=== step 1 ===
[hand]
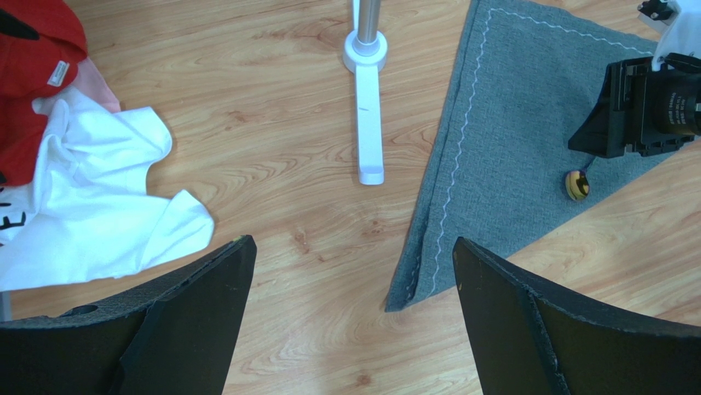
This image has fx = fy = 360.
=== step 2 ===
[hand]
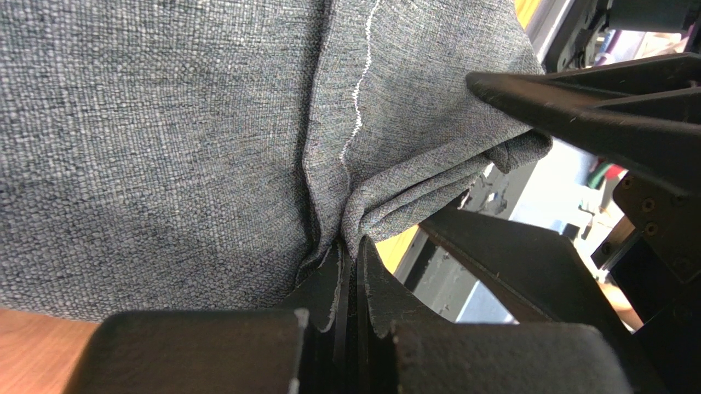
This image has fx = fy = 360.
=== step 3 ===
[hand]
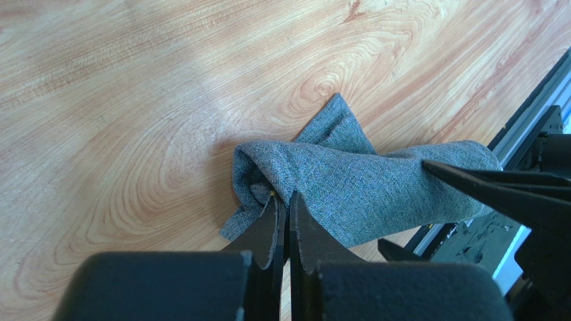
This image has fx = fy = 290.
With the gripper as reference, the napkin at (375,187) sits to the right.
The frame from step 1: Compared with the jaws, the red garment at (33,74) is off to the left.
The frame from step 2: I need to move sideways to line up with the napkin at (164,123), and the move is 45 millimeters left.
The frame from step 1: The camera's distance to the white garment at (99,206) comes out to 372 millimeters.
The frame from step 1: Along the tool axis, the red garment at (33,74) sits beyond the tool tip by 243 millimeters.
